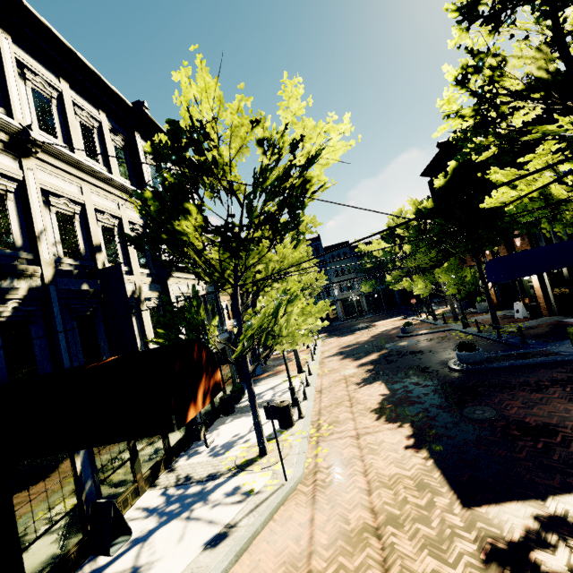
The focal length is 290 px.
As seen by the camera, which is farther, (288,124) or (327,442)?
(327,442)

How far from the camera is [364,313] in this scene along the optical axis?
149 feet

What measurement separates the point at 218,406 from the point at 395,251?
2369 cm

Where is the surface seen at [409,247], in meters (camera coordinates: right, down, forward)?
(10.36, -3.28, 24.11)

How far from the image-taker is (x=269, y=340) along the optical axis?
997cm

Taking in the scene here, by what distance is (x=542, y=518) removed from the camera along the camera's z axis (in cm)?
489

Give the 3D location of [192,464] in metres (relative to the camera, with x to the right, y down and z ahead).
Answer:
(-3.17, 5.97, 9.62)

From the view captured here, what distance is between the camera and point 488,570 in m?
4.29

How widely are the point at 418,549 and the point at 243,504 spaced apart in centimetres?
394

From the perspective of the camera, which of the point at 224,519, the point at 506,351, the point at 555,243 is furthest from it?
the point at 555,243

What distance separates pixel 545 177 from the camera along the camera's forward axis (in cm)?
857

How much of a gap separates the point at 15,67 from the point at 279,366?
65.2 feet

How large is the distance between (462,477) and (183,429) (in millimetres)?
9505

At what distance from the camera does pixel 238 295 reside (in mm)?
9430

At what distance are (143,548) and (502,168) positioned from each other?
22.4 meters

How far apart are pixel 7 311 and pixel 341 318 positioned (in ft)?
127

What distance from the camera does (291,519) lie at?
626 centimetres

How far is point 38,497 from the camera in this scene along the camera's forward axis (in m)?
5.80

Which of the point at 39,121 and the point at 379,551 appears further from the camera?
the point at 39,121

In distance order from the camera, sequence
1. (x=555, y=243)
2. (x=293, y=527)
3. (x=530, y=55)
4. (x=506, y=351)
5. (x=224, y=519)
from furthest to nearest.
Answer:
1. (x=555, y=243)
2. (x=506, y=351)
3. (x=530, y=55)
4. (x=224, y=519)
5. (x=293, y=527)

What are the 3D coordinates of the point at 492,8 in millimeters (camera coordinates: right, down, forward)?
(6246, -8414, 8672)

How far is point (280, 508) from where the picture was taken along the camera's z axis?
21.9 feet

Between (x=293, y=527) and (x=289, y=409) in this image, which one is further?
(x=289, y=409)
